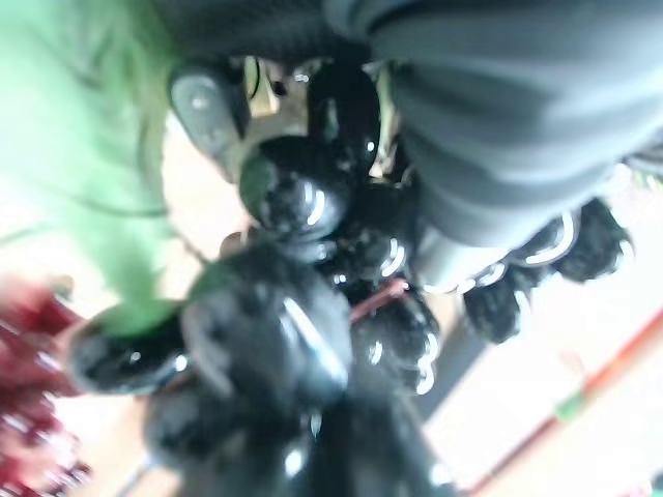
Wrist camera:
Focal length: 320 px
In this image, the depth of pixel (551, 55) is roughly 3.9 centimetres.
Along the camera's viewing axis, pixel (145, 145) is 11.5 centimetres out.
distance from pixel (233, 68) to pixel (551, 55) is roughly 7.1 centimetres
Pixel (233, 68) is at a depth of 8.2 centimetres.
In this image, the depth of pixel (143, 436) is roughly 6.9 centimetres.
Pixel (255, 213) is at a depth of 7.4 centimetres.
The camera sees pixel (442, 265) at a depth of 7.9 centimetres.
